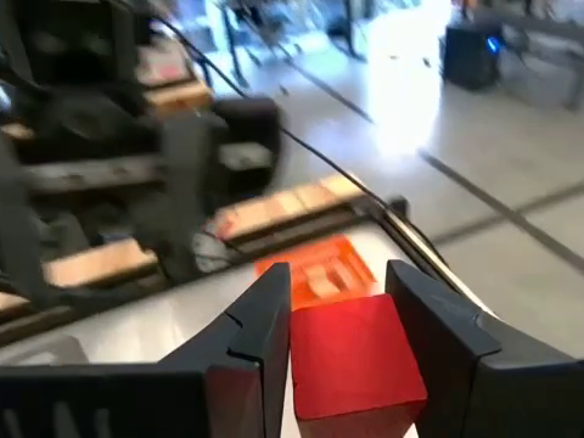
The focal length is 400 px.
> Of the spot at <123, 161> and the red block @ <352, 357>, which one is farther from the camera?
The spot at <123, 161>
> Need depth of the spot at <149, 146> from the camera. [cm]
About 19.8 cm
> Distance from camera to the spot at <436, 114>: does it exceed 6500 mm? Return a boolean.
False
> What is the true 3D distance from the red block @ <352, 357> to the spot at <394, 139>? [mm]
About 3004 mm
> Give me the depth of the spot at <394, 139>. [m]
About 2.931 m
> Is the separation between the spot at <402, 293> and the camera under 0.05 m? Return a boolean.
False
